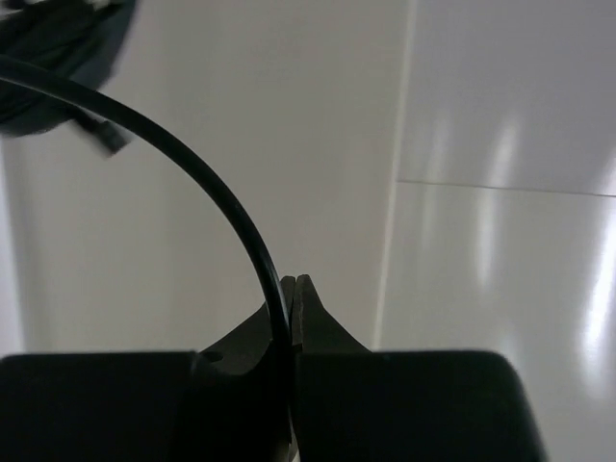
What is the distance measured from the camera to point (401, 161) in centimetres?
53.2

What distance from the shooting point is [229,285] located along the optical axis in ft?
1.89

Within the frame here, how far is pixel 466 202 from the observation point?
547mm

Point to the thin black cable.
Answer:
[192, 159]

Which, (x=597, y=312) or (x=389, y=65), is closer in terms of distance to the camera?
(x=389, y=65)

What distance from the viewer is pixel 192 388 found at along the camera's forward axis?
33 mm

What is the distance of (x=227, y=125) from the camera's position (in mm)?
514

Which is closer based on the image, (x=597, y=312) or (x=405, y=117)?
(x=405, y=117)

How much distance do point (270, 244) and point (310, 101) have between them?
20.8cm

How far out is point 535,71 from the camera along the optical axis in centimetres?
49.9

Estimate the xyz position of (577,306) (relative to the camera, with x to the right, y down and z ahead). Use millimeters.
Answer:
(418, 114, 588)

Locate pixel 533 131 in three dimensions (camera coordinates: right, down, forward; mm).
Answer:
(309, -141, 519)

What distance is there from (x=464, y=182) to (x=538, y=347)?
1.001 ft

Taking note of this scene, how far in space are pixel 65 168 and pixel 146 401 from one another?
60.6 centimetres

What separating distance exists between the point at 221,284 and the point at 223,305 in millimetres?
35

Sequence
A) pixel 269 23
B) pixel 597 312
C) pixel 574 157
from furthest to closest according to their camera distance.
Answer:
pixel 597 312 > pixel 574 157 > pixel 269 23

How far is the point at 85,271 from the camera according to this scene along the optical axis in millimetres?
569

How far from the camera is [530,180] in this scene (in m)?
0.54
